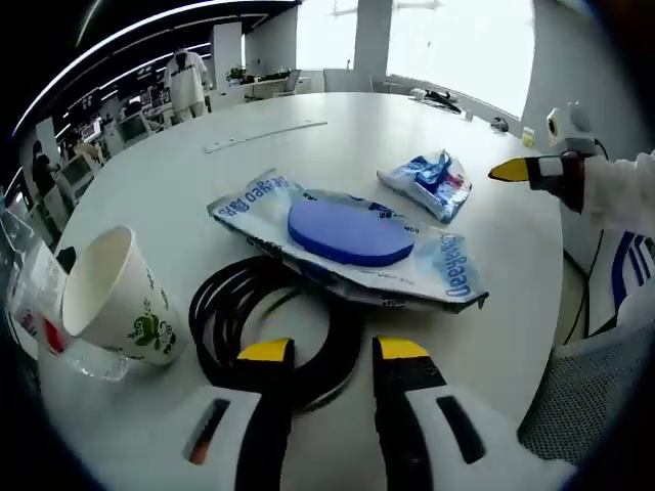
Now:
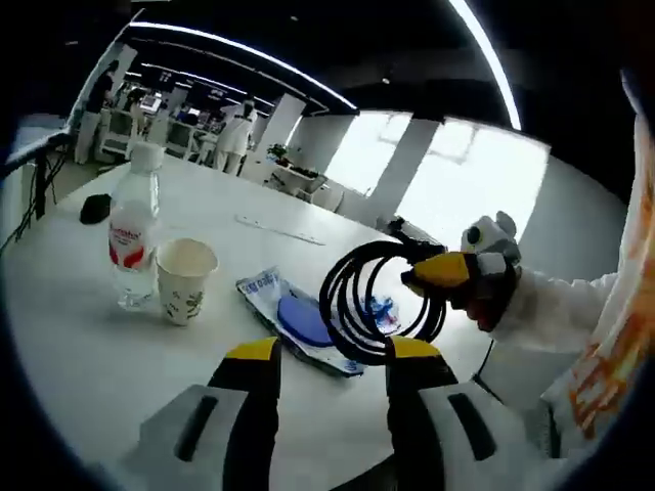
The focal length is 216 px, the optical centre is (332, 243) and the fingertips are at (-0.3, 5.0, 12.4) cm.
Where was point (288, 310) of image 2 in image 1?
[306, 222]
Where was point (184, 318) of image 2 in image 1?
[163, 356]
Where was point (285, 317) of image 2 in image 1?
[304, 234]
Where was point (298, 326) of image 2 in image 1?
[333, 241]
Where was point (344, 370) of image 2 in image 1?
[448, 299]
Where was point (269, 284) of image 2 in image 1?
[267, 194]
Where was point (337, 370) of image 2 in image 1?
[435, 303]
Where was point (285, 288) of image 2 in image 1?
[296, 194]
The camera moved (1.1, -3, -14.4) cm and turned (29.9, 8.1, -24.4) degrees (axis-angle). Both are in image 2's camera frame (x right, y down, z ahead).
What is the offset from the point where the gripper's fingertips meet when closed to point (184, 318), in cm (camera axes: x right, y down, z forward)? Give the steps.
Match in image 1: (163, 356)
Lens distortion: too large to triangulate
Depth ≈ 18.3 cm
Right of the camera ≈ -16.1 cm
Down from the camera ≈ 8.2 cm
From the fingertips = (right, down, depth) − fingertips = (-16.1, 8.2, 18.3) − (-0.3, 5.0, 12.4) = (-15.8, 3.2, 5.9) cm
Would closing now pinch that exact spot? no
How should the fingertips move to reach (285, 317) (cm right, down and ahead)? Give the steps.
Match in image 1: (304, 234)
Lens distortion: too large to triangulate
Depth ≈ 28.1 cm
Right of the camera ≈ -6.6 cm
Down from the camera ≈ 10.3 cm
From the fingertips = (right, down, depth) − fingertips = (-6.6, 10.3, 28.1) − (-0.3, 5.0, 12.4) = (-6.3, 5.3, 15.7) cm
Would closing now pinch that exact spot? no
